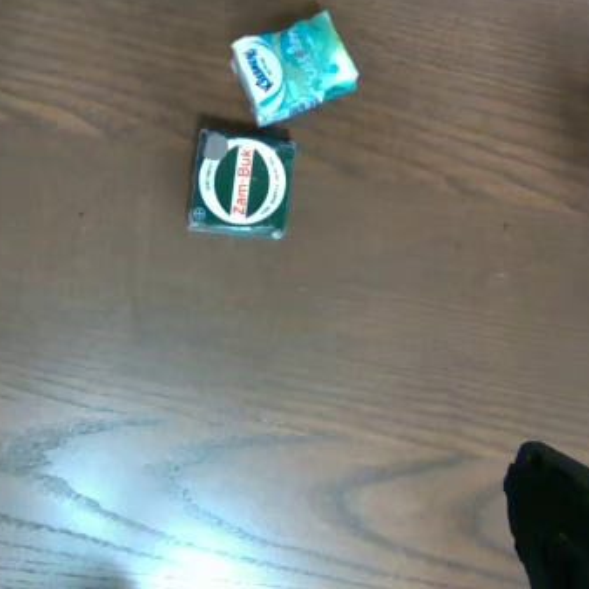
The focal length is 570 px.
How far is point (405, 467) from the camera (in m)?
0.384
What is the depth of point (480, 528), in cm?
38.6
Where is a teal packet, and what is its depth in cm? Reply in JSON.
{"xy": [291, 65], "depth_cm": 35.8}
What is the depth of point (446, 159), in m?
0.402
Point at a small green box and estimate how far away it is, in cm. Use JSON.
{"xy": [246, 162], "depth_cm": 36.3}
